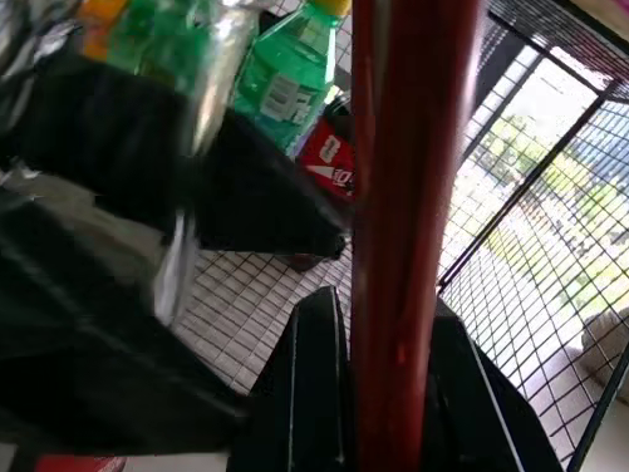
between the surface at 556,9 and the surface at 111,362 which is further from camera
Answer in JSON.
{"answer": "surface at 556,9"}
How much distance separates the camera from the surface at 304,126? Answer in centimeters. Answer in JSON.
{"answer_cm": 33.1}
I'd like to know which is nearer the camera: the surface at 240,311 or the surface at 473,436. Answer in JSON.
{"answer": "surface at 473,436"}
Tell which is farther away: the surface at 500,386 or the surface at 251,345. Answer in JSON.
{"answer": "surface at 251,345"}
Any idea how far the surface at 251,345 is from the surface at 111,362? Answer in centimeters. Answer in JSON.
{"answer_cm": 20.0}
